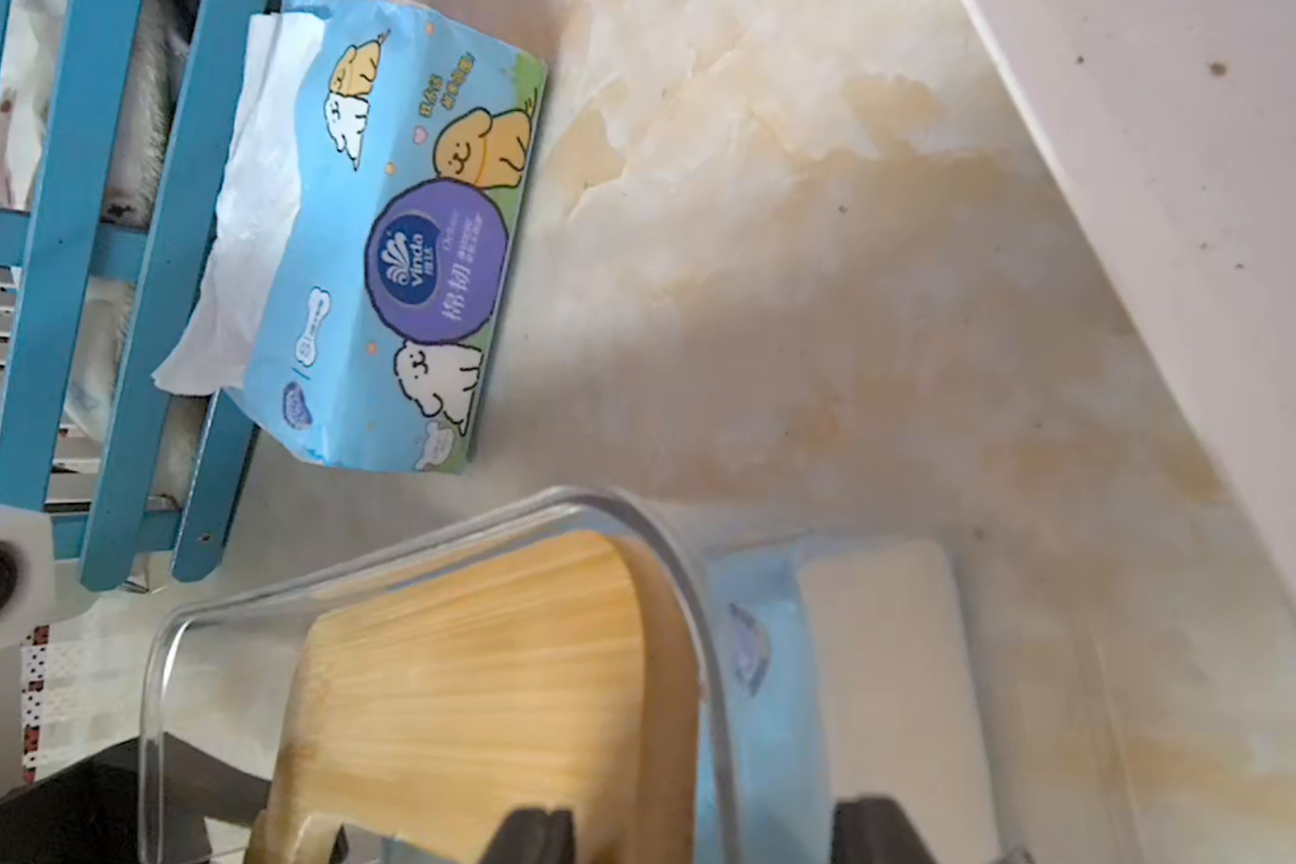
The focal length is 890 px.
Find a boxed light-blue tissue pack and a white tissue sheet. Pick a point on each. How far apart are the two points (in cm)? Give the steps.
Boxed light-blue tissue pack: pixel (370, 201), depth ≈ 26.7 cm
White tissue sheet: pixel (255, 201), depth ≈ 31.1 cm
Gap across the image ≈ 5.7 cm
Depth gap = 31.1 - 26.7 = 4.4 cm
Distance = √(gap across the image² + depth gap²) = √(5.7² + 4.4²) = 7.2 cm
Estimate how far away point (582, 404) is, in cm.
27.7
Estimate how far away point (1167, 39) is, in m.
0.168
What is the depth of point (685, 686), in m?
0.091
